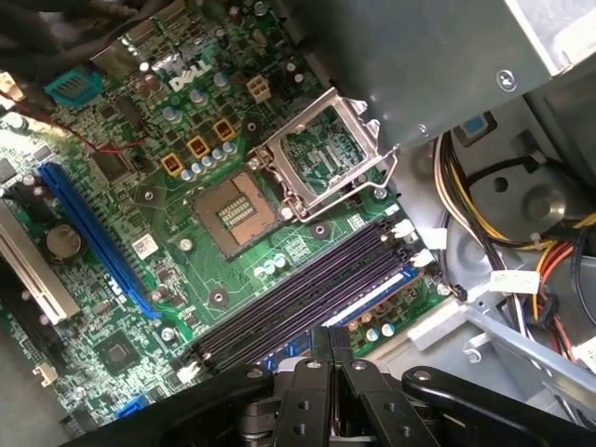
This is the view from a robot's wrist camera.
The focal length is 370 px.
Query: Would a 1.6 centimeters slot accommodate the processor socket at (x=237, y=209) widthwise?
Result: no
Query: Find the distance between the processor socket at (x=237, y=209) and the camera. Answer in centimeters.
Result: 22.3 centimeters.
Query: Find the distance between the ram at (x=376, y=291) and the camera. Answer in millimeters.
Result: Somewhere near 205 millimeters.
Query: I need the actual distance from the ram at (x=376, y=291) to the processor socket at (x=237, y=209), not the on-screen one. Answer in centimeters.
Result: Just about 9.5 centimeters.
